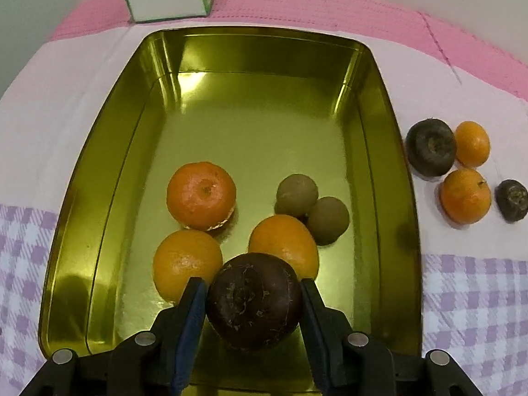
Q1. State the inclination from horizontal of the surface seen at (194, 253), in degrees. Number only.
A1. 18

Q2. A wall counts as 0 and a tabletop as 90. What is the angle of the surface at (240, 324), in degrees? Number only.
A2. 61

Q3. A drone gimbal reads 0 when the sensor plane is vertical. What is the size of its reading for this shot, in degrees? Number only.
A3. 64

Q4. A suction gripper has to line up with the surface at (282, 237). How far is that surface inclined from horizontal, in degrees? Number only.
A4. 10

